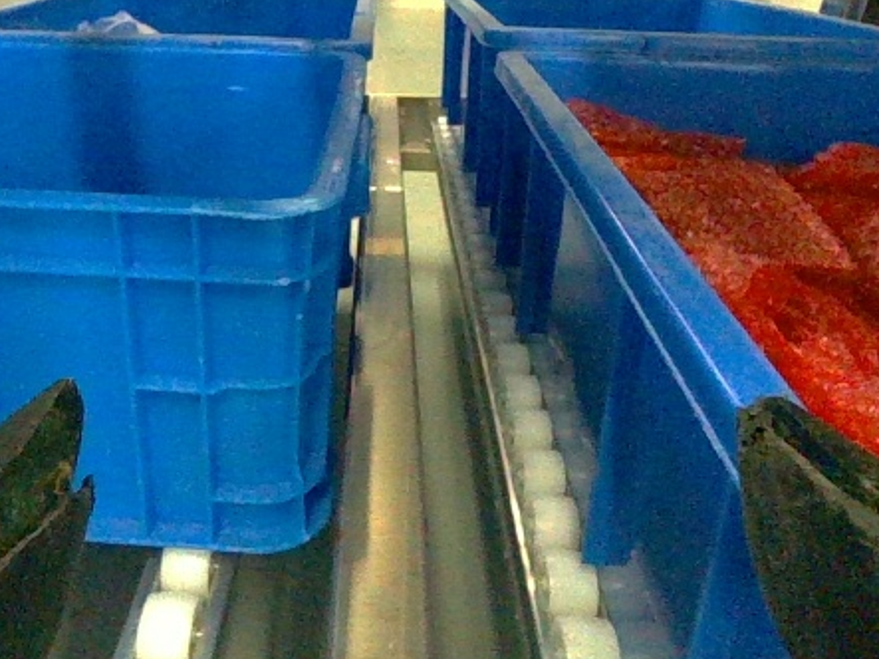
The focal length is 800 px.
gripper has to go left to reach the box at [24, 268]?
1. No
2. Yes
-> 2. Yes
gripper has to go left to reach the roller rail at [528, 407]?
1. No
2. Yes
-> 1. No
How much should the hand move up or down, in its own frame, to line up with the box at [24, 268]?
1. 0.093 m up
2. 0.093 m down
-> 2. 0.093 m down
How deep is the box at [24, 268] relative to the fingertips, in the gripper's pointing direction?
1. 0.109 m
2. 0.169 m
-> 2. 0.169 m
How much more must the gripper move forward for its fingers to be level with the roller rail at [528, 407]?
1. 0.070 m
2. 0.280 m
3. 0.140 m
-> 2. 0.280 m
